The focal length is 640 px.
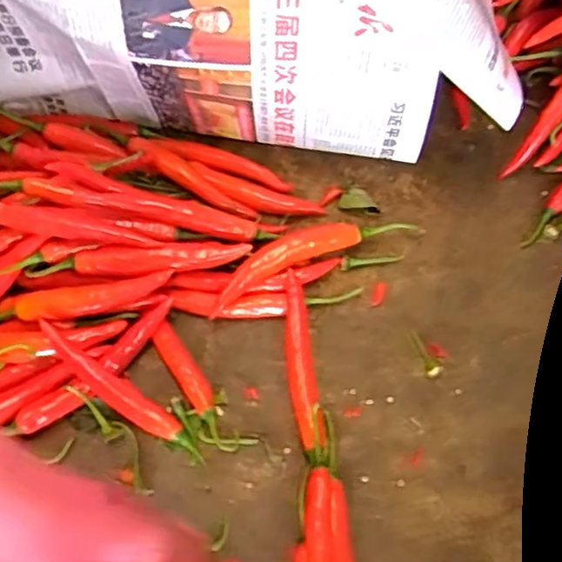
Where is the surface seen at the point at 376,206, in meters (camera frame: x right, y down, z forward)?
(0.086, -0.067, 0.578)

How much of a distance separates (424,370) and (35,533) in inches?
12.41

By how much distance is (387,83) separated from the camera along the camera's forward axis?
1.627 feet

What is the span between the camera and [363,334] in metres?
0.529

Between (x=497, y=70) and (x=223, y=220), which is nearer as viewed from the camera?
(x=497, y=70)

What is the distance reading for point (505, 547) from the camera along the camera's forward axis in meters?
0.455

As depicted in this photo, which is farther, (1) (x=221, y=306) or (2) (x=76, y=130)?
(2) (x=76, y=130)

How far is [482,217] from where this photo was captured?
0.564 metres

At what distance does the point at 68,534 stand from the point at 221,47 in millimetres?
343

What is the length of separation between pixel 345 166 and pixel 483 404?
0.801 ft

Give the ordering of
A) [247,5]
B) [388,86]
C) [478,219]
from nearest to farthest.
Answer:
[247,5] → [388,86] → [478,219]

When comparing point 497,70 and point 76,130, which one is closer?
point 497,70

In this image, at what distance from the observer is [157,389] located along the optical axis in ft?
1.710

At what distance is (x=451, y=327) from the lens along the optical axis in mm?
532

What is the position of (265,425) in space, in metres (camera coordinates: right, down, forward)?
(-0.012, 0.112, 0.499)

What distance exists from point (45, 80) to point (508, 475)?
50.0 centimetres

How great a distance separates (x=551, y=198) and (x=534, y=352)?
14.1 cm

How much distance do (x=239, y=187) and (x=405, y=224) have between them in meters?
0.152

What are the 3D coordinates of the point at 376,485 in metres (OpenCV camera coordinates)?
(0.070, 0.151, 0.477)

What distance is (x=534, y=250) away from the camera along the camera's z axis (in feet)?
1.791

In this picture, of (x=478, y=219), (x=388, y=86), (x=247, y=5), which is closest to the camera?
(x=247, y=5)

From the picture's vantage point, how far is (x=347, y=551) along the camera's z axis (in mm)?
453

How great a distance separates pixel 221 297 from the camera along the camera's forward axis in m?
0.522
